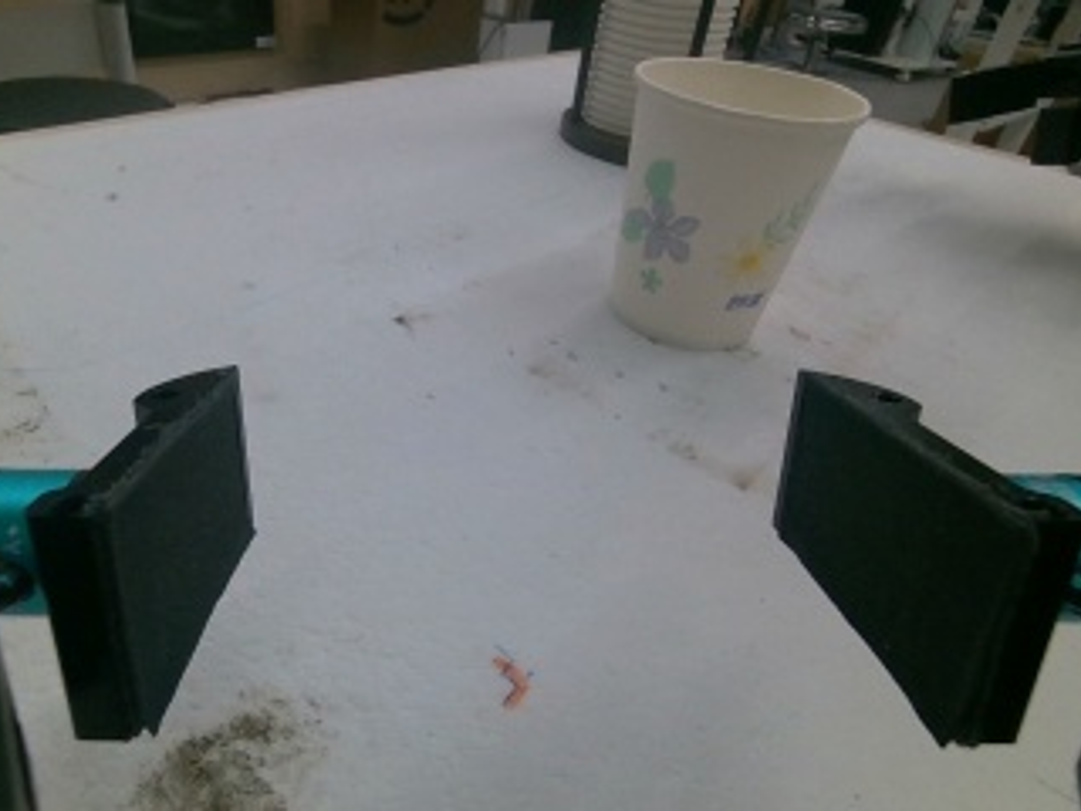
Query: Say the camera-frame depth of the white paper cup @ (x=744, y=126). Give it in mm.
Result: 202 mm
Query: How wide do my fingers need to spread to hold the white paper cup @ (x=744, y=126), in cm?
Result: 5.6 cm
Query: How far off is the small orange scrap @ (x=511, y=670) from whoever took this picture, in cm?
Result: 14.5 cm
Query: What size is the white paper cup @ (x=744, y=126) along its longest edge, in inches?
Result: 3.9 in
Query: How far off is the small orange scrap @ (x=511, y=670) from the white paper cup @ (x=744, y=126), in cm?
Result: 15.8 cm
